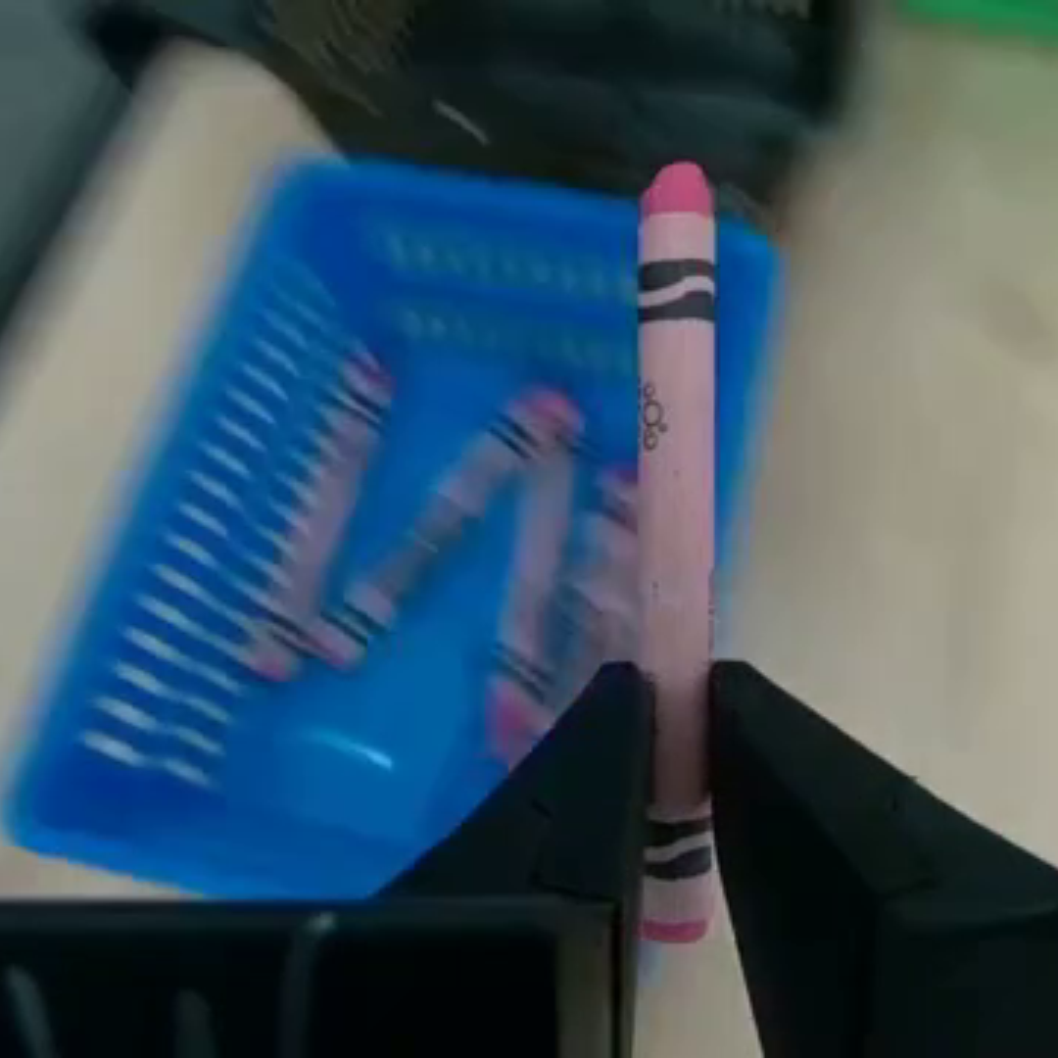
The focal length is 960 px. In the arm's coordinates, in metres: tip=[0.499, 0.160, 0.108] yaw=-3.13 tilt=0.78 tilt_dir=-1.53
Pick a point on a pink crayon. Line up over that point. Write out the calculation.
Pink crayon: pixel (674, 442)
Going straight down, the gripper lands at: (691, 696)
Gap right in the image ≈ -0.003 m
Gap up in the image ≈ 0.021 m
Image right, in the arm's axes = (cos(yaw), sin(yaw)) = (cos(-3.13), sin(-3.13)) = (-1.000, -0.012)
Image up, in the arm's axes = (-sin(yaw), cos(yaw)) = (0.012, -1.000)
Move = gap right × image right + gap up × image up = -0.003 × (-1.000, -0.012) + 0.021 × (0.012, -1.000) = (0.003, -0.021) m
Target = tip + move = (0.499, 0.160) + (0.003, -0.021) = (0.502, 0.139) m
Distance to move = √(0.003² + (-0.021)²) = 0.021 m
Lined up already (within 0.02 m)? 0.021 ≥ 0.02, so no
